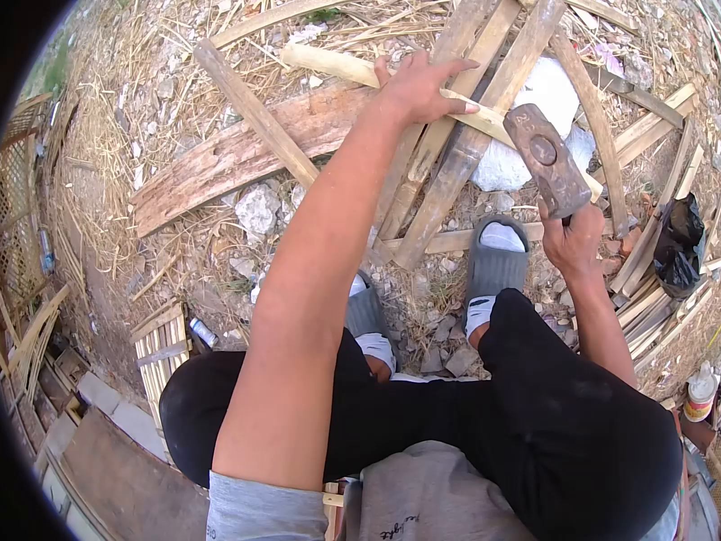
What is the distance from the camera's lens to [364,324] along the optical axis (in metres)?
0.51

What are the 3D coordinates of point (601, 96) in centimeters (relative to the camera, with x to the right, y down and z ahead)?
(42.5, -33.2, 28.4)

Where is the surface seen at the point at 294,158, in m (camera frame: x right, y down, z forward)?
(-0.105, -0.168, 0.390)

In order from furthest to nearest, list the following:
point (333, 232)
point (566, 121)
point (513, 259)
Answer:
point (513, 259) > point (566, 121) > point (333, 232)

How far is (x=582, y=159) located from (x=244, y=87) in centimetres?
56.3

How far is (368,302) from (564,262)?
0.35m

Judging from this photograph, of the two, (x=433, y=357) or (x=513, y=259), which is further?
(x=433, y=357)

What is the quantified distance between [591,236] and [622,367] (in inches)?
7.58

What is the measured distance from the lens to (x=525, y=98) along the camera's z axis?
280mm

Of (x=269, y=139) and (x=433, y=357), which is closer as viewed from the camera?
(x=269, y=139)

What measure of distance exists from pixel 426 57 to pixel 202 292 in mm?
675

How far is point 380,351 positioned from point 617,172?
54.7 centimetres

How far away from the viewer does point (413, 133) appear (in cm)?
34.7

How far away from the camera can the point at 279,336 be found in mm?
163

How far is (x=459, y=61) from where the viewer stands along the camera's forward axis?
0.26 m

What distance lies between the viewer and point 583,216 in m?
0.19

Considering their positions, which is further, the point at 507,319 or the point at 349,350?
the point at 349,350

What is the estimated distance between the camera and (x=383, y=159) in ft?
0.74

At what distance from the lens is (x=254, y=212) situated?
1.564ft

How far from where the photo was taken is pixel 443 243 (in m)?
0.46

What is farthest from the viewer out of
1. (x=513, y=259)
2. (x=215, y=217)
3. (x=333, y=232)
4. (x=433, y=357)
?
(x=433, y=357)

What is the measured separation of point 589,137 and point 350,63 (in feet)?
1.38

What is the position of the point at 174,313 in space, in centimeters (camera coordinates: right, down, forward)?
(-54.7, 12.2, 66.5)
